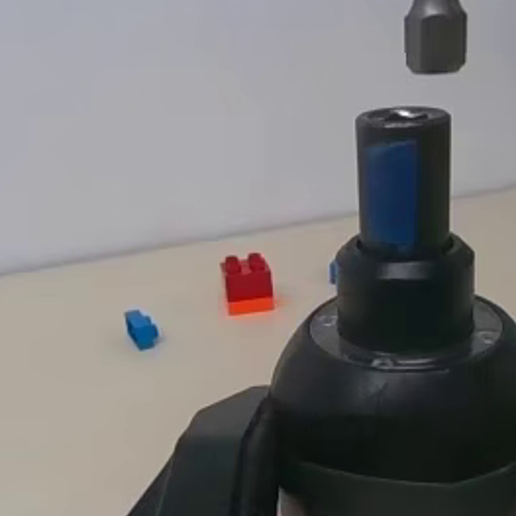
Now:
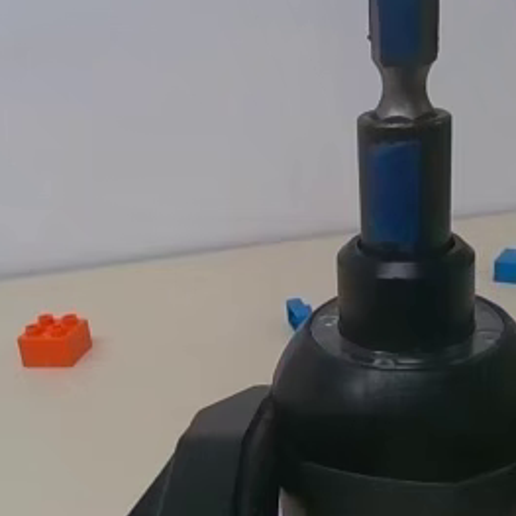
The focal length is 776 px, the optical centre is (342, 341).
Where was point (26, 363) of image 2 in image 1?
out of view
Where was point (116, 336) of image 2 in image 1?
out of view
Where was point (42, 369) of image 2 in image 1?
out of view
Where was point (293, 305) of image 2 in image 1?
[132, 316]
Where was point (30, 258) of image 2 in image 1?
out of view
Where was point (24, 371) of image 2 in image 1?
out of view
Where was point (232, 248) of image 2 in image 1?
[69, 263]
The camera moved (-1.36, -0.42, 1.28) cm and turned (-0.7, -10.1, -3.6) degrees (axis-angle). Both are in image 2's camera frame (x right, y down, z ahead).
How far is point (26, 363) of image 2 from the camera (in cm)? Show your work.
Same point in image 1: out of view, so can't triangulate
Depth by eye ≈ 46.2 cm
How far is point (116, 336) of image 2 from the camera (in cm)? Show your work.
Same point in image 1: out of view, so can't triangulate
Depth by eye ≈ 49.7 cm
